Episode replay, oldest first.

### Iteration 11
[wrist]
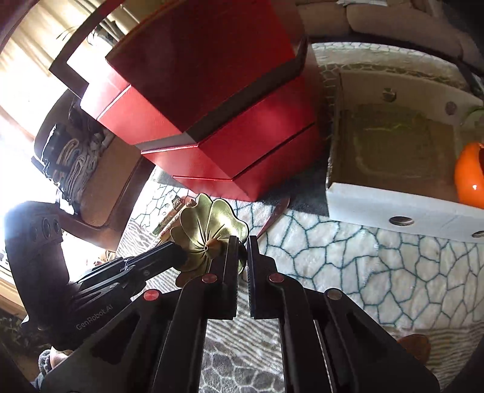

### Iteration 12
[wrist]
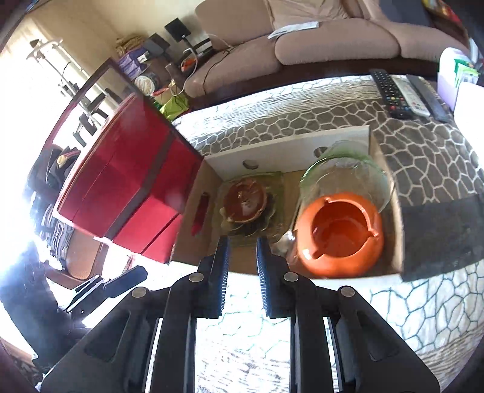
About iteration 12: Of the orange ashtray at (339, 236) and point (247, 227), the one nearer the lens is the orange ashtray at (339, 236).
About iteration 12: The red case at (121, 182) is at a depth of 19.5 centimetres.
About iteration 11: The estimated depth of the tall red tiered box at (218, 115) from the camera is 13.2 centimetres.
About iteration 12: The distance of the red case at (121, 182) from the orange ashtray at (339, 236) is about 26.4 centimetres.
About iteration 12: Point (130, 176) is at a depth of 20.0 centimetres.
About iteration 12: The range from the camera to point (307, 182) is 18.3 centimetres.
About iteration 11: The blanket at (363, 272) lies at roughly 13.7 centimetres from the camera.
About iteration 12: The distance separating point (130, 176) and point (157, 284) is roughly 20.8 centimetres.
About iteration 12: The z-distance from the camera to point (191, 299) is 6.4 centimetres.
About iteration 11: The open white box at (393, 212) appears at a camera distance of 10.8 centimetres.
